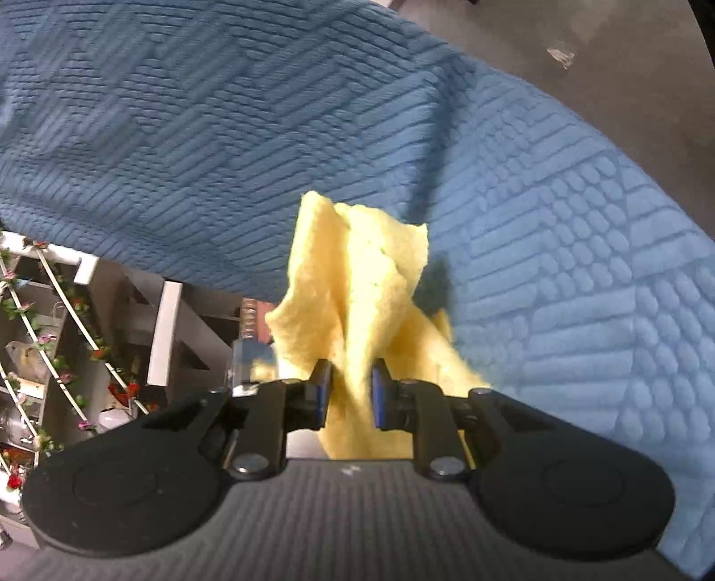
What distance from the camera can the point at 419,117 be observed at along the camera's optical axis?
0.215 metres

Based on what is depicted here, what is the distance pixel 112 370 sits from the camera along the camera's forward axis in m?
0.475

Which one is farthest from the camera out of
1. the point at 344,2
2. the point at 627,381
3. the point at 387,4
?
the point at 387,4

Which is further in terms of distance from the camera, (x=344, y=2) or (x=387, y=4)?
(x=387, y=4)

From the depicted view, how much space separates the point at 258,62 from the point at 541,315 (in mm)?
240

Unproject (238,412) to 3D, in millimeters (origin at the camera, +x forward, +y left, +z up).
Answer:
(80, 28, -32)

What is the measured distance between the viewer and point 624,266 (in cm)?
10.2

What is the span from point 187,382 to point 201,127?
29.78 inches

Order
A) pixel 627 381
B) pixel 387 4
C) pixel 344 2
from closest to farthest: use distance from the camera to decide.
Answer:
pixel 627 381 < pixel 344 2 < pixel 387 4

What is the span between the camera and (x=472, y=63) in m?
0.195

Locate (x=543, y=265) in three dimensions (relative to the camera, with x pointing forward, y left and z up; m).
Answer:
(0.144, -0.095, 0.011)

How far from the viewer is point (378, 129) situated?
0.750 ft

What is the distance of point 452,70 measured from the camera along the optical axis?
0.642ft

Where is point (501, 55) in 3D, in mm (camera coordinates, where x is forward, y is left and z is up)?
(696, -430, 653)

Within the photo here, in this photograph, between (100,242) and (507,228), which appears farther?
(100,242)

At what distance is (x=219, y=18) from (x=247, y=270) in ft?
0.814

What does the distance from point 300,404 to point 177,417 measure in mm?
35

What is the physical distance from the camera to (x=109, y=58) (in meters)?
0.166

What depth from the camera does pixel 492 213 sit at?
0.182 meters

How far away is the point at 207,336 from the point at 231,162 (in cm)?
75.8

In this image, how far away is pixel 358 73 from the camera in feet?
0.661

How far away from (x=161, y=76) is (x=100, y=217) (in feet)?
0.566

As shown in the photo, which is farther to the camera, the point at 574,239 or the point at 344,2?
the point at 344,2
